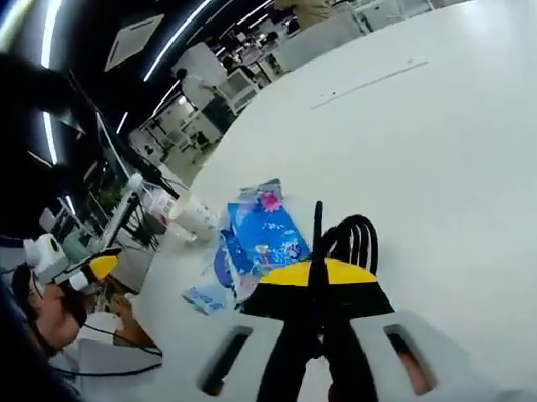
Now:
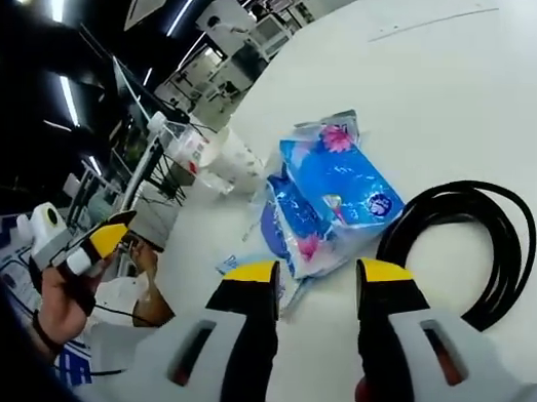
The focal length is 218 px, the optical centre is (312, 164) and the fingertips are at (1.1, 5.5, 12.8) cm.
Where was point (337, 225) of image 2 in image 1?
[264, 266]
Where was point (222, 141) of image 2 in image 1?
[185, 201]
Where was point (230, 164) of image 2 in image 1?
[192, 219]
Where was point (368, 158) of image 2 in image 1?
[290, 216]
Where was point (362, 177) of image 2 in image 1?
[285, 231]
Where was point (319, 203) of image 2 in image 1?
[253, 251]
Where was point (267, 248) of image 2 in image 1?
[218, 282]
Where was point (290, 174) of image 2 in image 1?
[234, 229]
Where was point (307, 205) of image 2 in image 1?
[244, 252]
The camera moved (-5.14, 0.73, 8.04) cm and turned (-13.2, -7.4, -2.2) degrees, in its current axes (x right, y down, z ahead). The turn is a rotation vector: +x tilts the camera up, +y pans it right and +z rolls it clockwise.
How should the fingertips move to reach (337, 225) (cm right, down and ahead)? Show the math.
In image 1: (264, 266)
Lens distortion: too large to triangulate
Depth ≈ 15.2 cm
Right of the camera ≈ 1.8 cm
Down from the camera ≈ 4.4 cm
From the fingertips = (right, down, depth) − fingertips = (1.8, 4.4, 15.2) − (1.1, 5.5, 12.8) = (0.7, -1.1, 2.4) cm
Between the fingers? no
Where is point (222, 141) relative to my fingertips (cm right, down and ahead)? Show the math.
In image 1: (185, 201)
Lens distortion: too large to triangulate
Depth ≈ 29.1 cm
Right of the camera ≈ -12.8 cm
Down from the camera ≈ -3.3 cm
From the fingertips = (right, down, depth) − fingertips = (-12.8, -3.3, 29.1) − (1.1, 5.5, 12.8) = (-13.9, -8.8, 16.3) cm
Between the fingers? no
